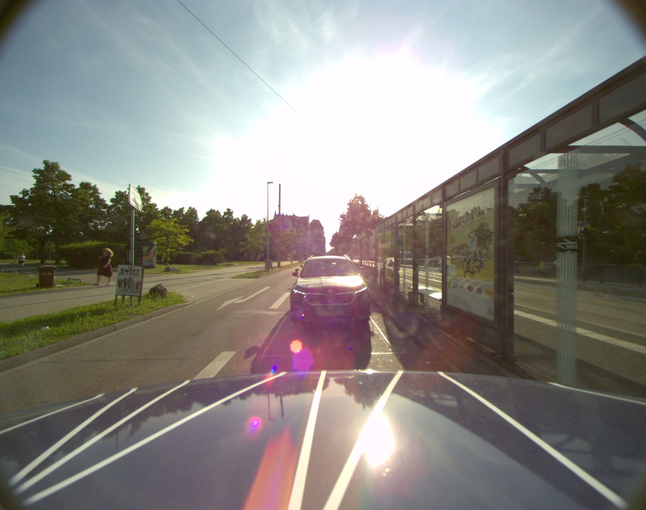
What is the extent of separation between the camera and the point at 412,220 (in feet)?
17.6

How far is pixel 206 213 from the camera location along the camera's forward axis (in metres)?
53.3

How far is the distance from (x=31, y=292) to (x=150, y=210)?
3783cm

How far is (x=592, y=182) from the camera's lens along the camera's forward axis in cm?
257

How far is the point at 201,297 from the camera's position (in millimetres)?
9265

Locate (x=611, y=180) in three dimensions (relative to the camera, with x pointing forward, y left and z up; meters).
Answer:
(3.04, -3.86, 1.04)

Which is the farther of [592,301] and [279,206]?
[279,206]

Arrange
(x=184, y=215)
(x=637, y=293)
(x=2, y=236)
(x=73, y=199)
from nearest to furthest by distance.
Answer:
1. (x=637, y=293)
2. (x=2, y=236)
3. (x=73, y=199)
4. (x=184, y=215)

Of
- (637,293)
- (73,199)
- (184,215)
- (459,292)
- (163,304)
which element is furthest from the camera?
(184,215)

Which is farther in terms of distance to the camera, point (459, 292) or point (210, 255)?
point (210, 255)

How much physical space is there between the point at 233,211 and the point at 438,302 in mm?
60361

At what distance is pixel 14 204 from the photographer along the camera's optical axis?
93.7 feet

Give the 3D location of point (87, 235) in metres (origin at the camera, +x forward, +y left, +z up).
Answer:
(33.42, 34.93, 3.19)

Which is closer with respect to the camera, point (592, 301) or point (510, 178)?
point (510, 178)

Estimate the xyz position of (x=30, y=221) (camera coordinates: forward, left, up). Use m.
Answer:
(29.34, 37.97, 4.64)

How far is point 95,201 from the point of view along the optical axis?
1494 inches

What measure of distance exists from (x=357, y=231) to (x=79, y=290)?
1527cm

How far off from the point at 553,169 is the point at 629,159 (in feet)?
4.86

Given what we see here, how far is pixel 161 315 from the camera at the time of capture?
6357mm

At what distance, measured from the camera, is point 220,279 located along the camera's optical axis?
15334 millimetres

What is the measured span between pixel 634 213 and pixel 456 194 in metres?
25.8

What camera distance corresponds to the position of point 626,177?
2.90 metres

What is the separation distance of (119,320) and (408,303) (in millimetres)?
7473
